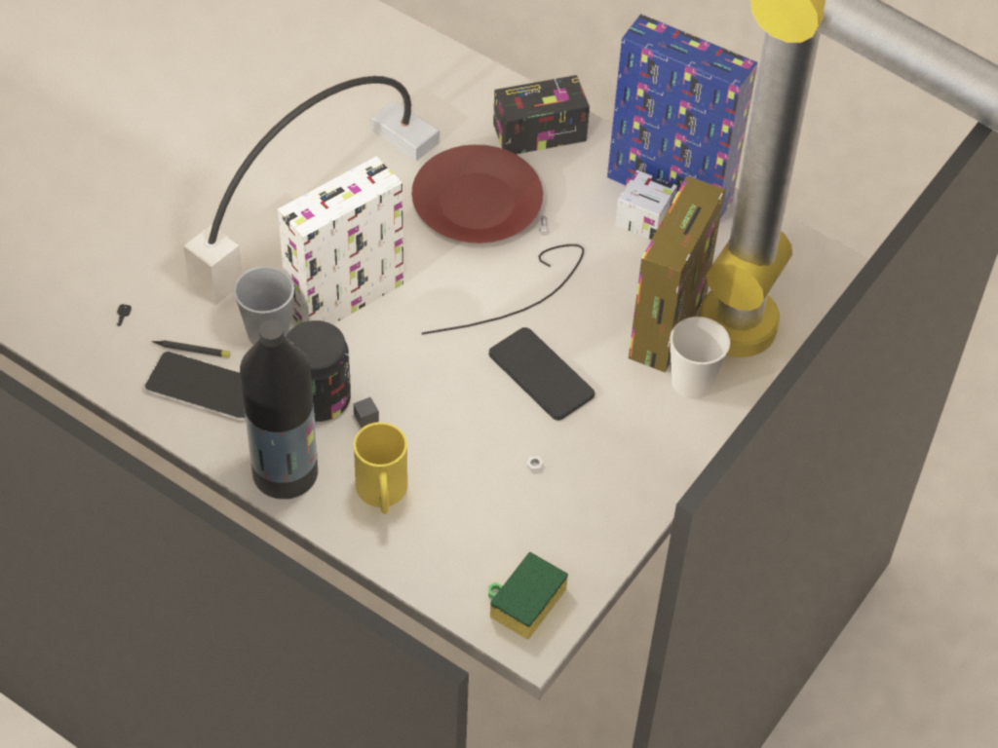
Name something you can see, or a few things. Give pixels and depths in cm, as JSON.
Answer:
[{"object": "box", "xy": [541, 115], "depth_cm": 303.9}]

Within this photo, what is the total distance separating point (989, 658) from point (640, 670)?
583 mm

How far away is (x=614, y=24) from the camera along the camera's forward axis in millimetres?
4272

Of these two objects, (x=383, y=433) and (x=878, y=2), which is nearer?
(x=878, y=2)

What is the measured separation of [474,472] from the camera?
2.748 meters

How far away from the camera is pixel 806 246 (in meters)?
3.002

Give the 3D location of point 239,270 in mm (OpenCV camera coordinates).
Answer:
(-367, -147, 2898)

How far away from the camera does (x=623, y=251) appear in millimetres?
2986

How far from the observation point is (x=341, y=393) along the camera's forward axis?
2.759 meters

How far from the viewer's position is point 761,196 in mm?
2636

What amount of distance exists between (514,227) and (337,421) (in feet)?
1.370

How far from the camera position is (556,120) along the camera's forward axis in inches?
120.34

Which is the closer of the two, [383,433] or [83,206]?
[383,433]

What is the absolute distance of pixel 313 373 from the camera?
2.700 metres

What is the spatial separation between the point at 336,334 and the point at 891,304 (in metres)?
0.758

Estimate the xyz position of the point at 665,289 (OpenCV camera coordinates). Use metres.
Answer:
(0.221, -0.112, 2.719)

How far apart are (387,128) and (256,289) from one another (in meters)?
0.381
